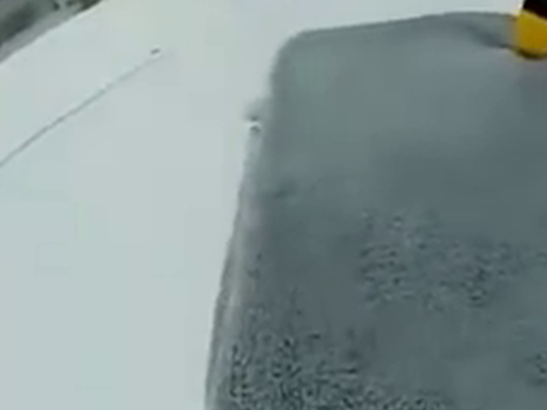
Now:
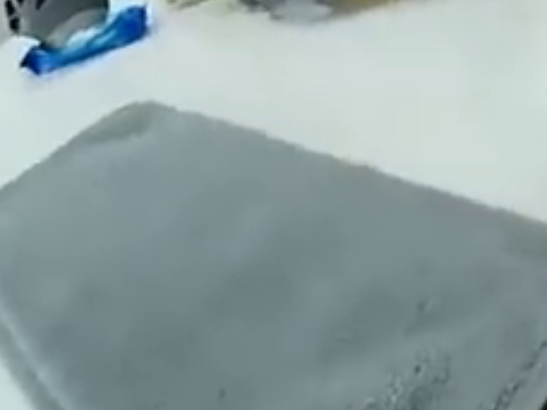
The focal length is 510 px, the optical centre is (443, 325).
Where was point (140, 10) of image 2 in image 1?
out of view
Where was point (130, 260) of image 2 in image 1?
[424, 102]
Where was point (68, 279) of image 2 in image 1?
[357, 110]
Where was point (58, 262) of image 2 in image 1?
[341, 99]
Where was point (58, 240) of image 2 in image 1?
[335, 84]
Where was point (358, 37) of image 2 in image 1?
out of view
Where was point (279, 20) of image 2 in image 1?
out of view
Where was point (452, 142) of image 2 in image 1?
out of view
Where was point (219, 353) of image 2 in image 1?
[535, 173]
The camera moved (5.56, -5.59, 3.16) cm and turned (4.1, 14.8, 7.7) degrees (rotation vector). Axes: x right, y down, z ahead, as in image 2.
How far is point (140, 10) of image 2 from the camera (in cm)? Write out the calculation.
In image 1: out of view, so can't triangulate
Depth by eye ≈ 45.4 cm
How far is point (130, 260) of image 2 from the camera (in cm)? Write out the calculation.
In image 1: (424, 102)
Lens distortion: too large to triangulate
Depth by eye ≈ 19.1 cm
